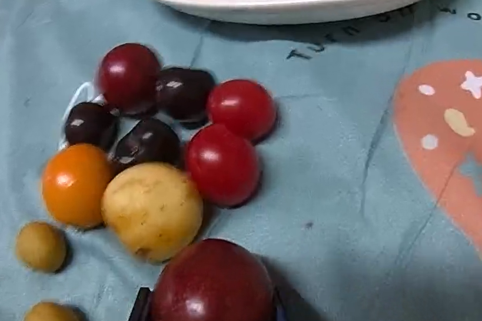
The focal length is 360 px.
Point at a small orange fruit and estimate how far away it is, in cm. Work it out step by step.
Position in the image: (77, 176)
Edge pixels: (66, 224), (84, 143)
Size in pixels = √((84 - 66)² + (224 - 143)²) = 83 px
Real size ≈ 3.8 cm
Distance = focal length · real size / size in pixels = 360 · 3.8 / 83 = 16.5 cm
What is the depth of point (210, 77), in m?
0.17
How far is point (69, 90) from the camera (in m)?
0.23
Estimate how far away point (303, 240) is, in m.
0.14
